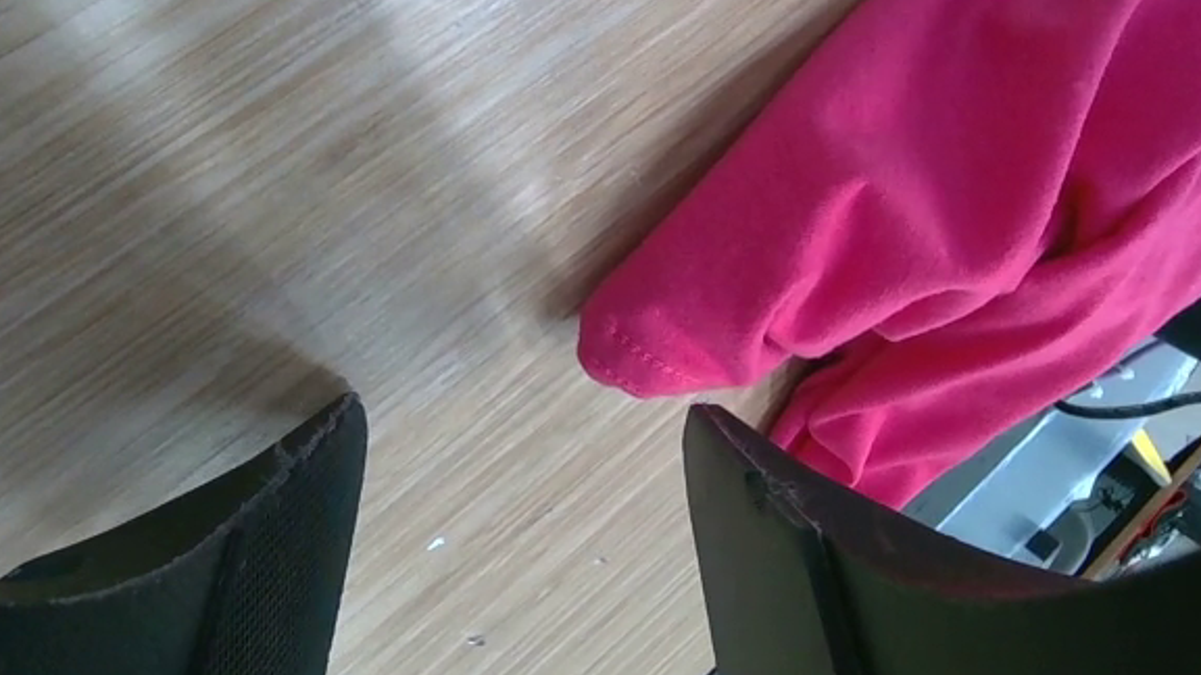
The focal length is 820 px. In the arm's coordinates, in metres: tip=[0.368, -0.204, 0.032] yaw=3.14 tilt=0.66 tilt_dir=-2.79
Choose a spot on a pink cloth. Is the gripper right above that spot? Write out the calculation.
Pink cloth: pixel (968, 203)
Going straight down, the gripper lands at: (470, 350)
Gap right in the image ≈ 0.084 m
Gap up in the image ≈ 0.026 m
Image right, in the arm's axes = (cos(yaw), sin(yaw)) = (cos(3.14), sin(3.14)) = (-1.000, 0.002)
Image up, in the arm's axes = (-sin(yaw), cos(yaw)) = (-0.002, -1.000)
Move = gap right × image right + gap up × image up = 0.084 × (-1.000, 0.002) + 0.026 × (-0.002, -1.000) = (-0.084, -0.026) m
Target = tip + move = (0.368, -0.204) + (-0.084, -0.026) = (0.284, -0.230) m
Length of the move = √((-0.084)² + (-0.026)²) = 0.088 m
Lined up (within 0.02 m)? 0.088 ≥ 0.02, so no
